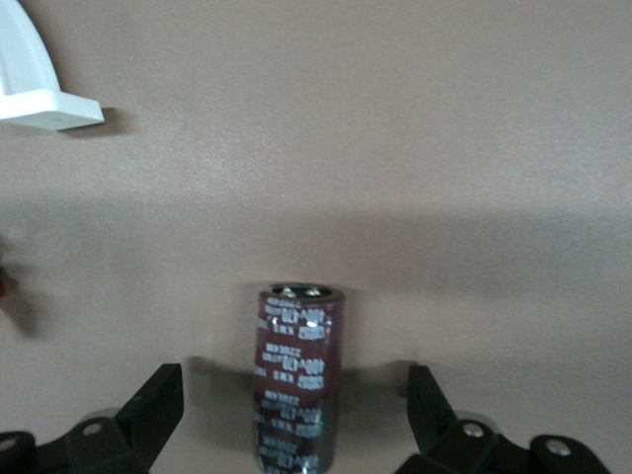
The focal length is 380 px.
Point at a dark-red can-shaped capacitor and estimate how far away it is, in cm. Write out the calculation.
Pixel: (296, 366)
Opposite edges: (254, 376), (339, 380)
Size in pixels = √((339 - 254)² + (380 - 376)²) = 85 px
Real size ≈ 2.8 cm
Distance from the camera = focal length × real size / size in pixels = 380 × 2.8 / 85 = 12.5 cm
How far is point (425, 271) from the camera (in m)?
0.143
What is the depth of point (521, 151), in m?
0.136
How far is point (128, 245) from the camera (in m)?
0.152
